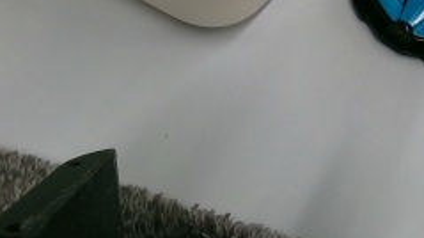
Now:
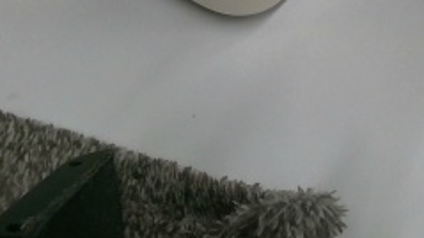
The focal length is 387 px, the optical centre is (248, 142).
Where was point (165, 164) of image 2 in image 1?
[135, 191]
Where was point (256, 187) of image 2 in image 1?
[226, 219]
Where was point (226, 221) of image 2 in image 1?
out of view
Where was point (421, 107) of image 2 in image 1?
[403, 120]
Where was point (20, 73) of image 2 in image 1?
out of view
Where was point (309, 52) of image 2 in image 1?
[287, 64]
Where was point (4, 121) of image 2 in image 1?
out of view
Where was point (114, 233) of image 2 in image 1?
on the gripper
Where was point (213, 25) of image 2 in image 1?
[187, 38]
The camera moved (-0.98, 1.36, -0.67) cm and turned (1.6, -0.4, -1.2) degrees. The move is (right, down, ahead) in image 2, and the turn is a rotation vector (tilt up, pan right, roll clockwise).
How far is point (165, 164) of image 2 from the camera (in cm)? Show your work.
Match in image 1: (135, 191)
Lens distortion: small
Without the rotation = (135, 191) rotated by (-1.6, 0.4, 1.2) degrees = (136, 200)
Parallax in y = 200 - 164 = 36 px
Pixels from centre = 200 - 142 = 58 px
Depth = (focal length · move down - pixels from centre · move ahead) / parallax = (387 · 1.36 - 58 · (-0.67)) / 36 = (526.32 - (-38.86)) / 36 = 565.18 / 36 = 15.7 cm
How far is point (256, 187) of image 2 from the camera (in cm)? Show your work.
Match in image 1: (226, 219)
Lens distortion: small
Without the rotation = (226, 219) rotated by (-1.6, 0.4, 1.2) degrees = (227, 230)
Parallax in y = 230 - 187 = 43 px
Pixels from centre = 230 - 142 = 88 px
Depth = (focal length · move down - pixels from centre · move ahead) / parallax = (387 · 1.36 - 88 · (-0.67)) / 43 = (526.32 - (-58.96)) / 43 = 585.28 / 43 = 13.6 cm
